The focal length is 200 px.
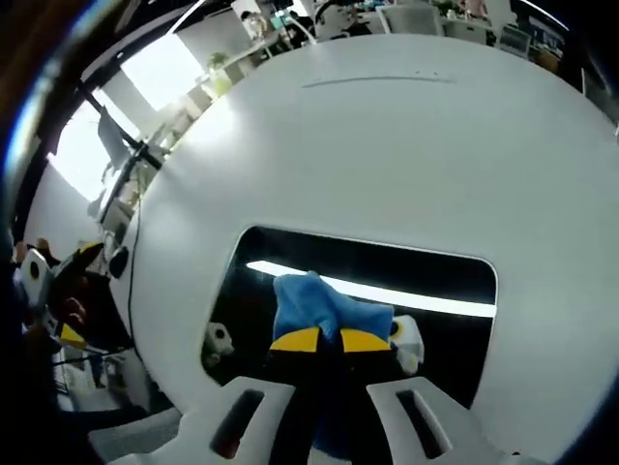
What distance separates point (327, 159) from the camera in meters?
0.21

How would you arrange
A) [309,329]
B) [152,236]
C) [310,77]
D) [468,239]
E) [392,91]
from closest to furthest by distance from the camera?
[309,329]
[468,239]
[392,91]
[152,236]
[310,77]

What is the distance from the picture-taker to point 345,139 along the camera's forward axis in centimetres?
21.6

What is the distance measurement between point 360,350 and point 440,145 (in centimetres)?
20.2

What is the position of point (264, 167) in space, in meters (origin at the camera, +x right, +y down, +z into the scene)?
(-0.072, -0.090, 0.242)

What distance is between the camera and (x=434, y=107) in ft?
0.66

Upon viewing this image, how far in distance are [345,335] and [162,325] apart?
251 millimetres

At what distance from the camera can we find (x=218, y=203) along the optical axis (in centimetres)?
24.4

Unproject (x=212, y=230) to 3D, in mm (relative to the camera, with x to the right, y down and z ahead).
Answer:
(-133, -9, 224)

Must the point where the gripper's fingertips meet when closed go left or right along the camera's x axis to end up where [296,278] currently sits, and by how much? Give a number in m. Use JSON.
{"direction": "left", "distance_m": 0.027}

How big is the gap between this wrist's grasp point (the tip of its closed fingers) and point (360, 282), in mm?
31

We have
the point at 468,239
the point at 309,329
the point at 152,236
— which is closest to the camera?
the point at 309,329

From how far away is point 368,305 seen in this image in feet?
0.37

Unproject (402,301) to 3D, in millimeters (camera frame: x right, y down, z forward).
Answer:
(54, 42, 123)

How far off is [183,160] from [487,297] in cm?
58.1

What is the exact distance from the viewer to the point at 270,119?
0.30 m

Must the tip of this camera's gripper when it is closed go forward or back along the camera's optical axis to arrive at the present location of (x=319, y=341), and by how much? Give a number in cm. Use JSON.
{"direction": "back", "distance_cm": 3.5}

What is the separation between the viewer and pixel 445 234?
0.14 meters

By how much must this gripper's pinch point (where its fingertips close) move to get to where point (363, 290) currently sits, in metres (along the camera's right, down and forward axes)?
(0.018, -0.019, 0.008)

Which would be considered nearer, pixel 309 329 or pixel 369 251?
pixel 309 329

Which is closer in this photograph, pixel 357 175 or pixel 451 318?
pixel 451 318

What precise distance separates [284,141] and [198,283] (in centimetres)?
21.0

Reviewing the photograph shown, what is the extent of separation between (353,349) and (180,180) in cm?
43.4

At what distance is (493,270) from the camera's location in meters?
0.11

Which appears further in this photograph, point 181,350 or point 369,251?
point 181,350

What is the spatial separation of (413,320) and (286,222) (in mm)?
136

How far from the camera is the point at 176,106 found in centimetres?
284.3
